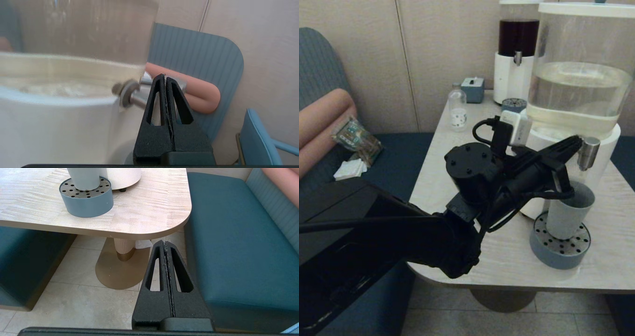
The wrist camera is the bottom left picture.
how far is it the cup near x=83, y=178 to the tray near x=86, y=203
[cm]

Straight line: 5.3 centimetres.

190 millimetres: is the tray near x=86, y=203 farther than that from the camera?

yes

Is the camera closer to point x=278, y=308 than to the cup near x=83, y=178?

no

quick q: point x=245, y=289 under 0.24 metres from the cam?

no

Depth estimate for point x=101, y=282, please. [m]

Maybe 0.988 metres.

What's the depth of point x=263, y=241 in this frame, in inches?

Close to 30.8 inches.

